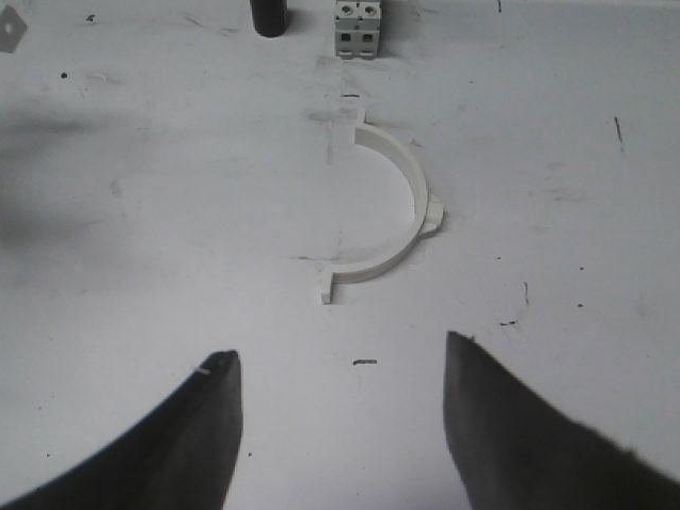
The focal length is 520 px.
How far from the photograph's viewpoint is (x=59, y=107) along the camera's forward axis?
41.3 cm

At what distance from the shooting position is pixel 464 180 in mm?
392

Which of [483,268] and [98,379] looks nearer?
[98,379]

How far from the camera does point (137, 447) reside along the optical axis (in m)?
0.077

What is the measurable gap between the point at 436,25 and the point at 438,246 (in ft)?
0.691

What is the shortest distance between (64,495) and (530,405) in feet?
0.223

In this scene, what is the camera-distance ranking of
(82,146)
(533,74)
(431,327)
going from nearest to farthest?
1. (431,327)
2. (82,146)
3. (533,74)

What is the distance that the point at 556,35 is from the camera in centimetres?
45.0

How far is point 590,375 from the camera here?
336 mm

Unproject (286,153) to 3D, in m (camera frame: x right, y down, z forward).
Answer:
(-0.041, -0.078, 0.401)

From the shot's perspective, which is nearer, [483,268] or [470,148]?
[483,268]

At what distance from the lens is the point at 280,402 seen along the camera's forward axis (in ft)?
1.072

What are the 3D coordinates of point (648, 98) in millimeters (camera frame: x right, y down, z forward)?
(247, -125, 424)

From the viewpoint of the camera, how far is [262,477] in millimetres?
310

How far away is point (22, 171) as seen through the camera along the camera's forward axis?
1.276 ft

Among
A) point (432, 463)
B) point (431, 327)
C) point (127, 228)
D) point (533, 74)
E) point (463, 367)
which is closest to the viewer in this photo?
point (463, 367)

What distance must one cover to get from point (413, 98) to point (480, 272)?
0.155m

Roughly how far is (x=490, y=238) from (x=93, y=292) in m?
0.275

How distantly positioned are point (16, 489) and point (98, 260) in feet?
0.472

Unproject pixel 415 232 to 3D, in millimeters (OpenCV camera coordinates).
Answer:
(52, -16, 359)

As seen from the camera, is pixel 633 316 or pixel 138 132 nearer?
pixel 633 316

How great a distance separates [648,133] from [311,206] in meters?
0.268

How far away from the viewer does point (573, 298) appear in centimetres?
35.6
